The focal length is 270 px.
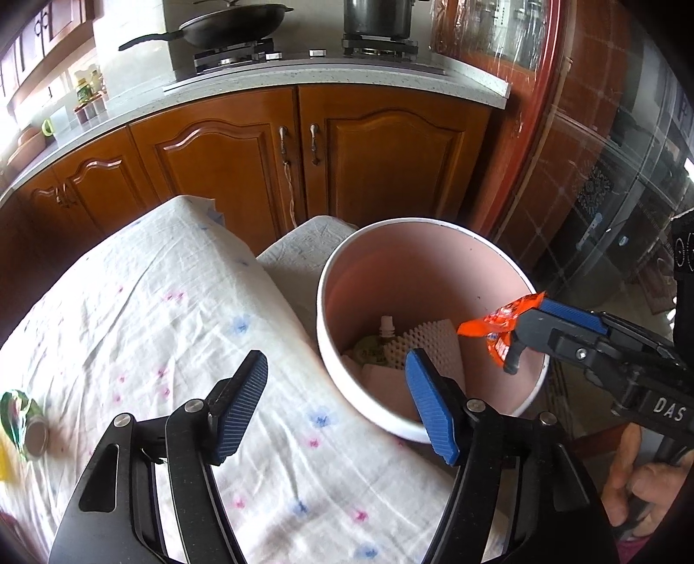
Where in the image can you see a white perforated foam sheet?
(427, 343)

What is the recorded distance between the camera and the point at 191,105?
44.0 cm

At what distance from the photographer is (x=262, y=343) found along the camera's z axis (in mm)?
193

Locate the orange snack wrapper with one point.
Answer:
[499,323]

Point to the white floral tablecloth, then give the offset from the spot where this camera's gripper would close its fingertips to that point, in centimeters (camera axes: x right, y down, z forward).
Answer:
[143, 313], offset (-17.9, -0.9, 7.5)

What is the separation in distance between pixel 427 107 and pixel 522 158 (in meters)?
0.24

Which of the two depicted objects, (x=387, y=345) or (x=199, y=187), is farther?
(x=199, y=187)

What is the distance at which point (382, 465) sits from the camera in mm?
142

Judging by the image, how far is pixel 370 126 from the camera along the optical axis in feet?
1.70

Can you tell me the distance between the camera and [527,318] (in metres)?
0.11

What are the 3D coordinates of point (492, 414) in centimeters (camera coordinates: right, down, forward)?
(5.0, 4.1, 6.7)

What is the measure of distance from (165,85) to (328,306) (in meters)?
0.92

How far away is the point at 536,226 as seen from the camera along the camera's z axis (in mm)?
440

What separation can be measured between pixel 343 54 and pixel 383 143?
0.924ft

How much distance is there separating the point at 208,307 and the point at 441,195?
667 millimetres

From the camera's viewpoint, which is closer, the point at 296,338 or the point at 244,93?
the point at 296,338

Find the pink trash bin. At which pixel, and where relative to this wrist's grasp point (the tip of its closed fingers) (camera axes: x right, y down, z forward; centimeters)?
(427, 226), offset (9.3, -9.3, 11.8)

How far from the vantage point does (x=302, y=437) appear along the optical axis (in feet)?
0.51

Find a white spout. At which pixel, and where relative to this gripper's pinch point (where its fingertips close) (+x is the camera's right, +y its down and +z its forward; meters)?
(387, 322), offset (0.069, 0.013, 0.203)

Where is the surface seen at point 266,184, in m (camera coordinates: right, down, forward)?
(-0.172, -0.260, 0.643)

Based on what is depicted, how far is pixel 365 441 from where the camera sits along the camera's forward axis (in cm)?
15.3
